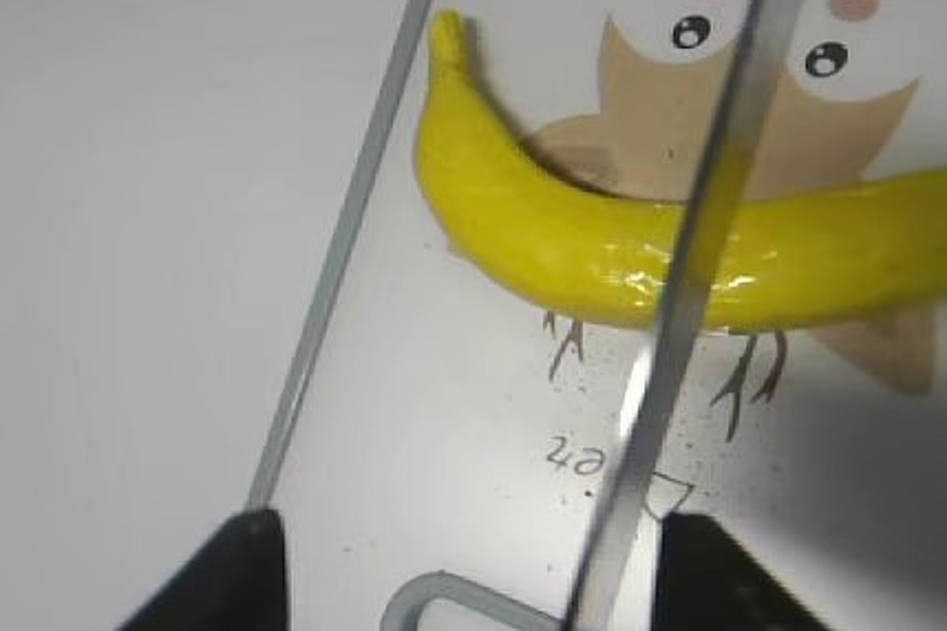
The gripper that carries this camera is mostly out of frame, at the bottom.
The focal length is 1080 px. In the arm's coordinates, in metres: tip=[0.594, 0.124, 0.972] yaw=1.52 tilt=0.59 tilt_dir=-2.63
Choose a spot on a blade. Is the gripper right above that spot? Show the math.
Blade: pixel (705, 210)
Where the gripper would land: (695, 513)
Offset right in the image ≈ 0.009 m
Offset up in the image ≈ 0.078 m
Image right, in the arm's axes = (cos(yaw), sin(yaw)) = (cos(1.52), sin(1.52)) = (0.051, 0.999)
Image up, in the arm's axes = (-sin(yaw), cos(yaw)) = (-0.999, 0.051)
Move = offset right × image right + offset up × image up = 0.009 × (0.051, 0.999) + 0.078 × (-0.999, 0.051) = (-0.077, 0.013) m
New position = tip + move = (0.594, 0.124) + (-0.077, 0.013) = (0.517, 0.137) m
Distance to move = √((-0.077)² + 0.013²) = 0.078 m
Lined up (within 0.02 m)? 0.078 ≥ 0.02, so no
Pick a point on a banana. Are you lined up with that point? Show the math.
Banana: pixel (575, 241)
Where the gripper would land: (695, 513)
Offset right in the image ≈ -0.025 m
Offset up in the image ≈ 0.072 m
Image right, in the arm's axes = (cos(yaw), sin(yaw)) = (cos(1.52), sin(1.52)) = (0.051, 0.999)
Image up, in the arm's axes = (-sin(yaw), cos(yaw)) = (-0.999, 0.051)
Move = offset right × image right + offset up × image up = -0.025 × (0.051, 0.999) + 0.072 × (-0.999, 0.051) = (-0.073, -0.021) m
New position = tip + move = (0.594, 0.124) + (-0.073, -0.021) = (0.521, 0.103) m
Distance to move = √((-0.073)² + (-0.021)²) = 0.076 m
Lined up (within 0.02 m)? 0.076 ≥ 0.02, so no
